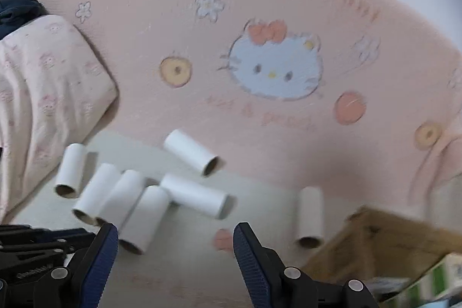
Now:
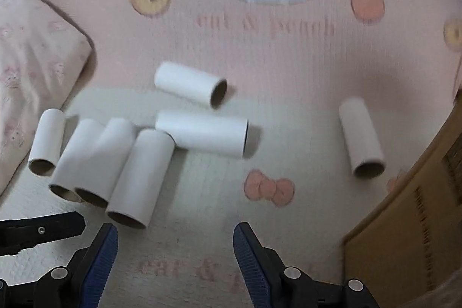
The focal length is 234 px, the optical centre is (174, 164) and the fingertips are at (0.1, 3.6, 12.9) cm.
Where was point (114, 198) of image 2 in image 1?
[124, 231]
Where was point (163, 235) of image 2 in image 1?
[152, 261]
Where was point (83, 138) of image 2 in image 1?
[104, 180]
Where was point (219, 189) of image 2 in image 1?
[196, 237]
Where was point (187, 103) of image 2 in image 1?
[185, 166]
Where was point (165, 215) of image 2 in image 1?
[156, 248]
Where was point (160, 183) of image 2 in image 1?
[156, 225]
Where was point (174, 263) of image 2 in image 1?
[158, 281]
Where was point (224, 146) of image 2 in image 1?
[205, 208]
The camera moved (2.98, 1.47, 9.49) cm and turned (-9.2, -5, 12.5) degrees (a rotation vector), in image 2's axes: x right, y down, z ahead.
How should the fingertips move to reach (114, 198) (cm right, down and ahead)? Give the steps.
In image 1: (124, 231)
Lens distortion: small
Without the rotation = (124, 231) rotated by (9.2, 5, -12.5) degrees = (157, 198)
Disparity in x = 157 − 114 = 43 px
Pixels from centre = 157 − 174 = -17 px
Depth = (focal length × move right − pixels from centre × move ahead) / disparity = (234 × 2.98 − (-17) × 9.49) / 43 = (697.32 − (-161.33)) / 43 = 858.65 / 43 = 20.0 cm
Right of the camera ≈ -5.3 cm
Down from the camera ≈ 3.1 cm
From the fingertips = (right, down, depth) − fingertips = (-5.3, 3.1, 20.0) − (0.1, 3.6, 12.9) = (-5.4, -0.5, 7.1) cm
Between the fingers? no
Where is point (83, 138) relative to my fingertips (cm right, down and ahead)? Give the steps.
In image 1: (104, 180)
Lens distortion: too large to triangulate
Estimated depth ≈ 23.9 cm
Right of the camera ≈ -9.8 cm
Down from the camera ≈ -2.8 cm
From the fingertips = (right, down, depth) − fingertips = (-9.8, -2.8, 23.9) − (0.1, 3.6, 12.9) = (-9.9, -6.4, 11.0) cm
Between the fingers? no
